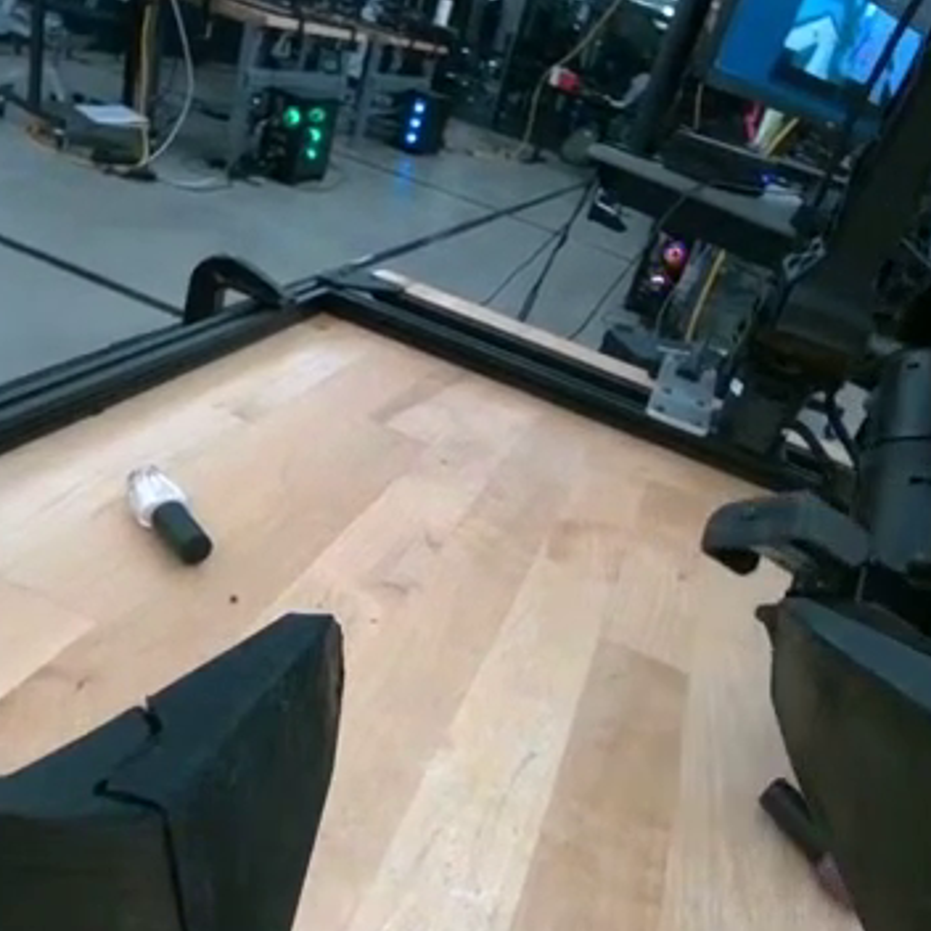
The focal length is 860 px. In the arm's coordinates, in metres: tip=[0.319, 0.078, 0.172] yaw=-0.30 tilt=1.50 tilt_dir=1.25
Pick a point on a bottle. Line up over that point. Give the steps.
Bottle: at (165, 519)
Going straight down, the gripper lands: below the picture
Gap right in the picture ≈ -0.115 m
Gap up in the picture ≈ 0.252 m
Picture right, in the arm's axes = (cos(yaw), sin(yaw)) = (cos(-0.30), sin(-0.30)) = (0.955, -0.296)
Picture up, in the arm's axes = (-sin(yaw), cos(yaw)) = (0.296, 0.955)
Move = gap right × picture right + gap up × picture up = -0.115 × (0.955, -0.296) + 0.252 × (0.296, 0.955) = (-0.035, 0.275) m
Goal = tip + move = (0.319, 0.078) + (-0.035, 0.275) = (0.284, 0.353) m
Distance to move = √((-0.035)² + 0.275²) = 0.277 m
Lined up before the move (within 0.02 m)? 0.277 ≥ 0.02, so no
